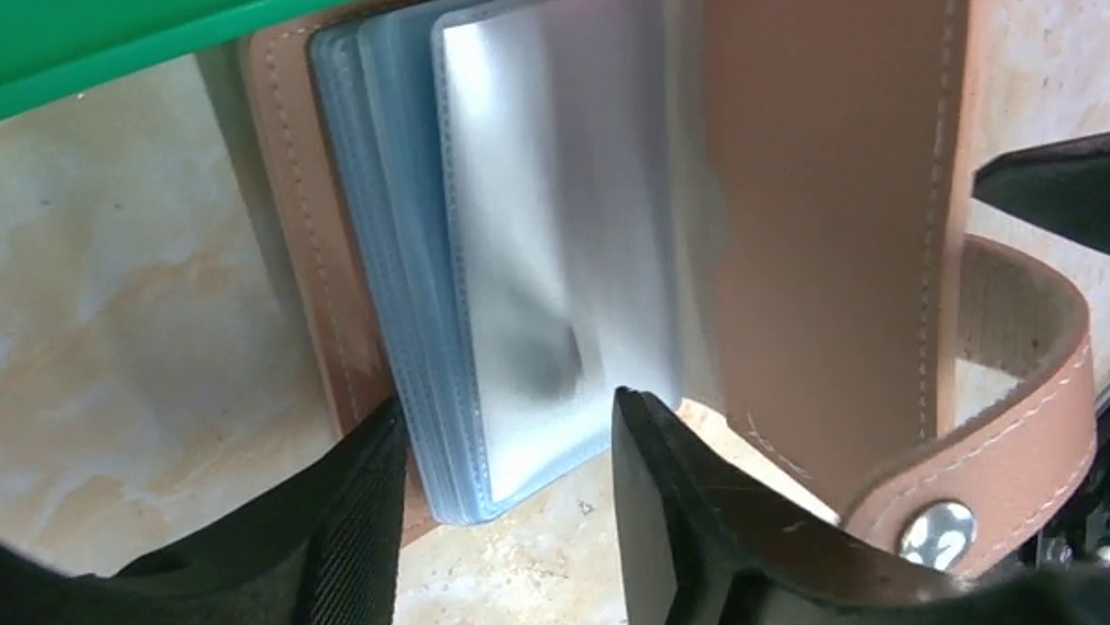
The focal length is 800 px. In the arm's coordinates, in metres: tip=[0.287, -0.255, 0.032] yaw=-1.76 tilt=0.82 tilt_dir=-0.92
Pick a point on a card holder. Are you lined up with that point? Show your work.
Card holder: pixel (838, 288)
Where the gripper would land, going straight down: (519, 411)
Error right in the image ≈ 0.044 m
Error up in the image ≈ 0.025 m
Image right, in the arm's axes = (cos(yaw), sin(yaw)) = (cos(-1.76), sin(-1.76)) = (-0.188, -0.982)
Image up, in the arm's axes = (-sin(yaw), cos(yaw)) = (0.982, -0.188)
Move = error right × image right + error up × image up = 0.044 × (-0.188, -0.982) + 0.025 × (0.982, -0.188) = (0.016, -0.048) m
New position = tip + move = (0.287, -0.255) + (0.016, -0.048) = (0.303, -0.303) m
Distance to move = √(0.016² + (-0.048)²) = 0.051 m
Lined up (within 0.02 m)? 0.051 ≥ 0.02, so no
